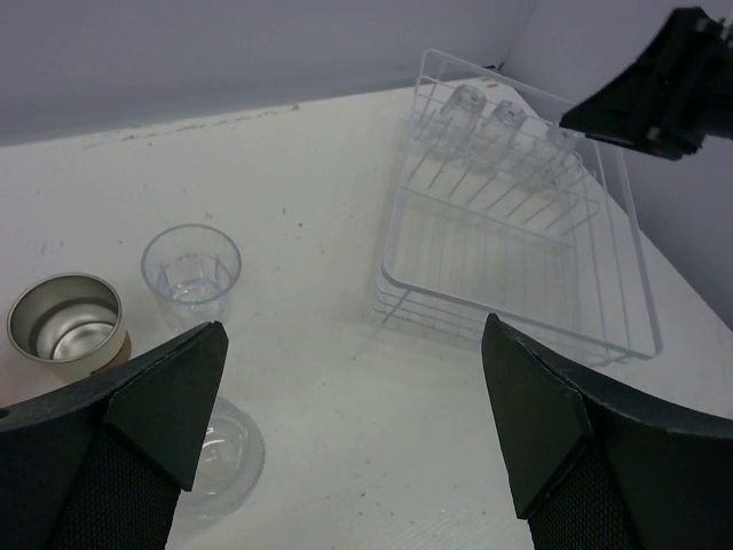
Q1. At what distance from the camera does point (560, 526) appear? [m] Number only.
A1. 0.094

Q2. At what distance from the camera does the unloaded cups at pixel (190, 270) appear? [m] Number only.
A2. 0.458

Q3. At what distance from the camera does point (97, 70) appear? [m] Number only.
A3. 0.524

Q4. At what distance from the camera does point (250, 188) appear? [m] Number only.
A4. 0.562

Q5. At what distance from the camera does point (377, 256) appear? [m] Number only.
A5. 0.561

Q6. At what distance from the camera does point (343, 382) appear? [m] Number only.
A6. 0.468

